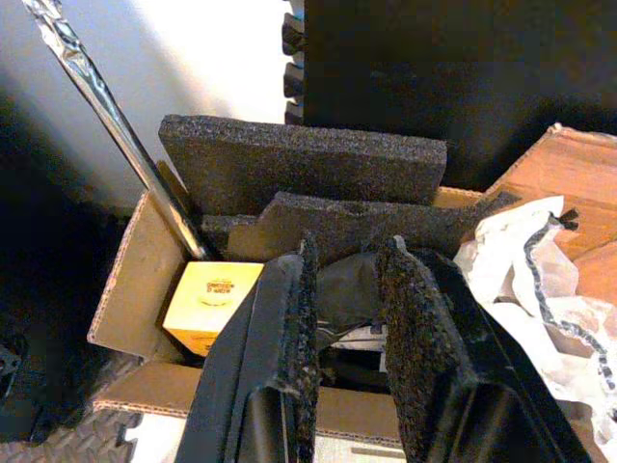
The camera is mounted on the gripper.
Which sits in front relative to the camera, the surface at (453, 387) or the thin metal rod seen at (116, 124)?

The closer one is the surface at (453, 387).

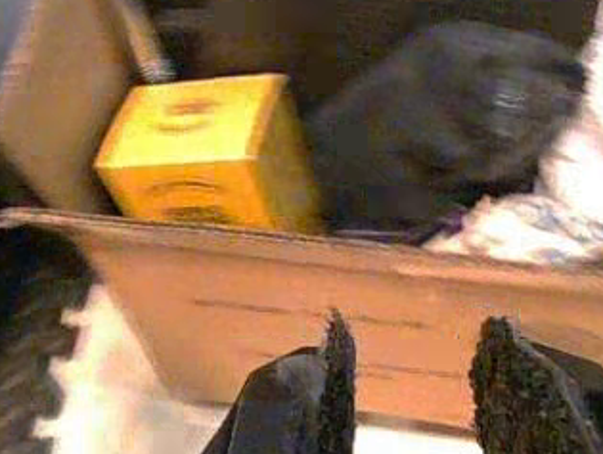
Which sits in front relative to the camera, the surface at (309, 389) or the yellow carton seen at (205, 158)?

The closer one is the surface at (309, 389).

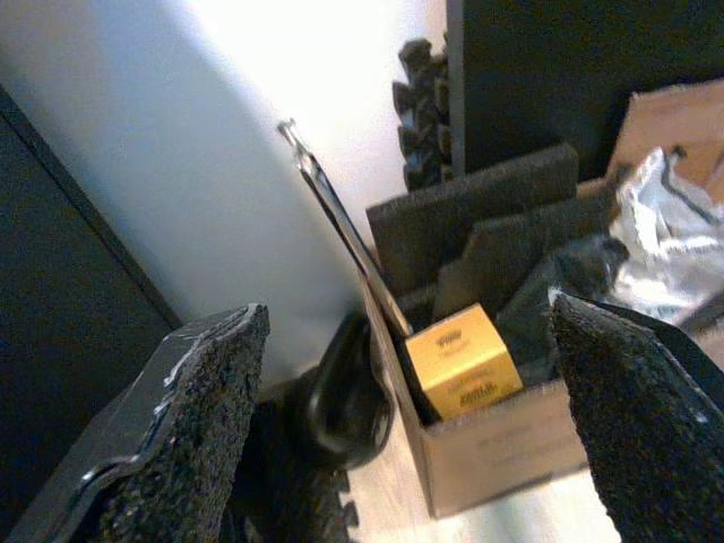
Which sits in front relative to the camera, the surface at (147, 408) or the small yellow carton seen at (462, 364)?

The closer one is the surface at (147, 408).

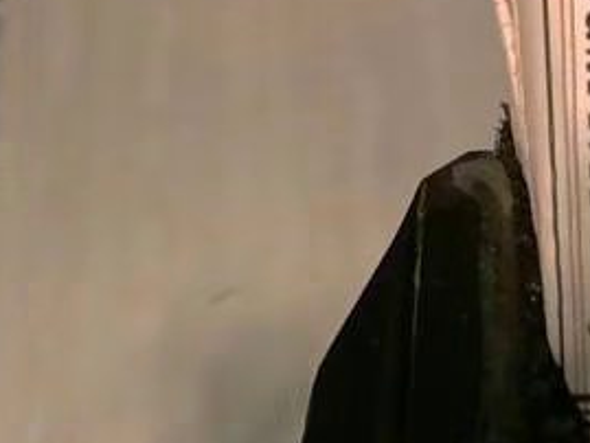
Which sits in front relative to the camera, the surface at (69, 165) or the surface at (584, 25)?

The closer one is the surface at (584, 25).

